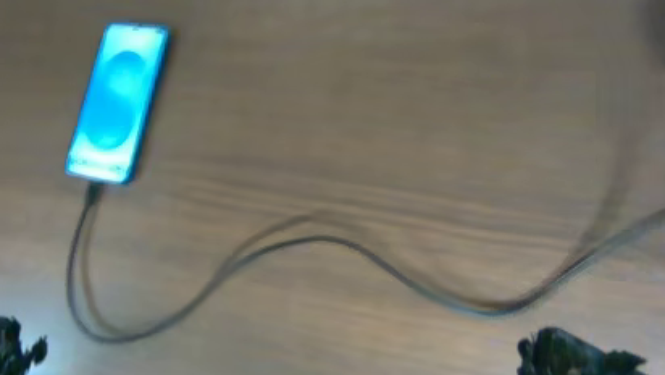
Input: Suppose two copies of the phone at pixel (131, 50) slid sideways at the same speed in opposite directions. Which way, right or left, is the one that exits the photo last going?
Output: Right.
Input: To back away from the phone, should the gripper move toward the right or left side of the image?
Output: Right.
